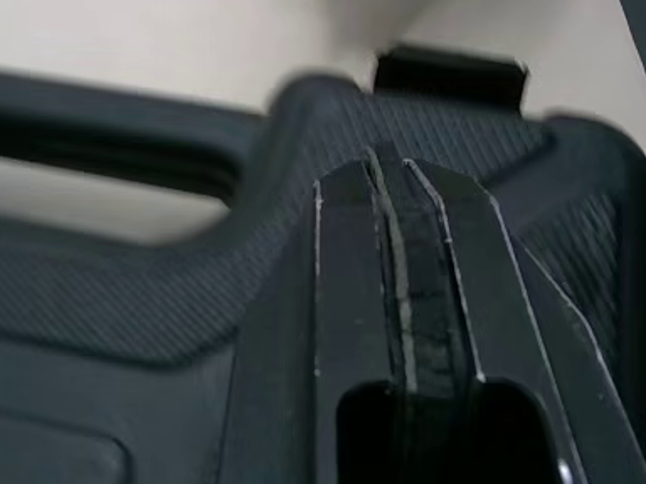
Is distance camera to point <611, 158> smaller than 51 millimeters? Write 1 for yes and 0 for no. 0
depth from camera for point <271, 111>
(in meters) 0.120 meters or so.
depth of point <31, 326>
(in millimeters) About 109 millimeters.
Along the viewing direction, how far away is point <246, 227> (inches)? Approximately 4.4 inches.
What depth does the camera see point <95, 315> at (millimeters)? It's 109 millimeters away.
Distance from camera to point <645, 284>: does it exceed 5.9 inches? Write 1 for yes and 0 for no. 0
